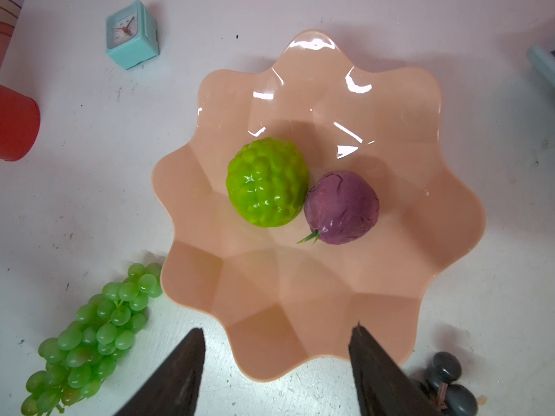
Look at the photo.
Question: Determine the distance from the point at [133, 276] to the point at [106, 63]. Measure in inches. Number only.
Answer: 12.0

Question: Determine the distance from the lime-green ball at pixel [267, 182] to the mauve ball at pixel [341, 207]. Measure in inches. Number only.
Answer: 2.3

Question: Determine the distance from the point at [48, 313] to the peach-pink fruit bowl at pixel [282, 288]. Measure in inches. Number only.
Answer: 13.5

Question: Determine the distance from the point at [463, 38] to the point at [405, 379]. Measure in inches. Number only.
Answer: 11.3

